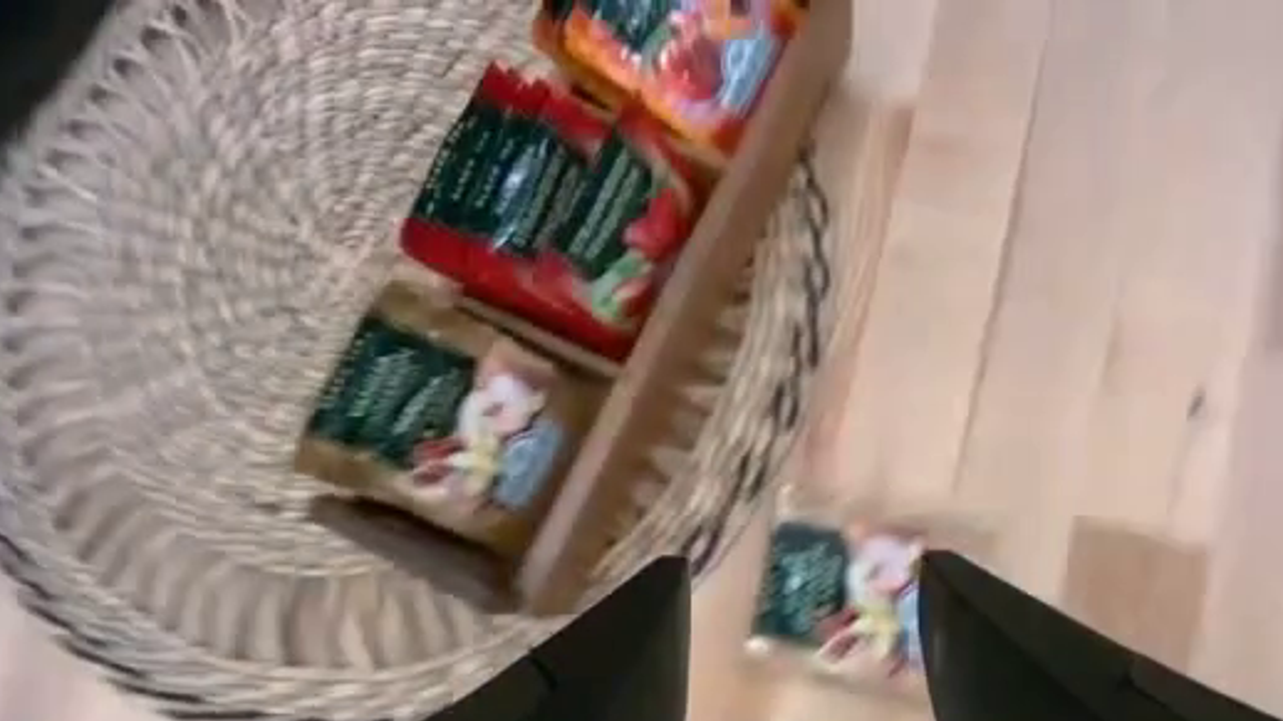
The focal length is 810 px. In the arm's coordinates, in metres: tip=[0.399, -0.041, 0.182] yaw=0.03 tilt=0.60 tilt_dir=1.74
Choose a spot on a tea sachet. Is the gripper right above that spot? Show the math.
Tea sachet: pixel (833, 595)
Spot straight below the gripper: (817, 632)
Gap right in the image ≈ 0.006 m
Gap up in the image ≈ 0.013 m
Image right, in the arm's axes = (cos(yaw), sin(yaw)) = (cos(0.03), sin(0.03)) = (1.000, 0.030)
Image up, in the arm's axes = (-sin(yaw), cos(yaw)) = (-0.030, 1.000)
Move = gap right * image right + gap up * image up = 0.006 * (1.000, 0.030) + 0.013 * (-0.030, 1.000) = (0.006, 0.013) m
Target = tip + move = (0.399, -0.041) + (0.006, 0.013) = (0.405, -0.028) m
Length of the move = sqrt(0.006^2 + 0.013^2) = 0.014 m
Lined up (within 0.02 m)? 0.014 < 0.02, so yes
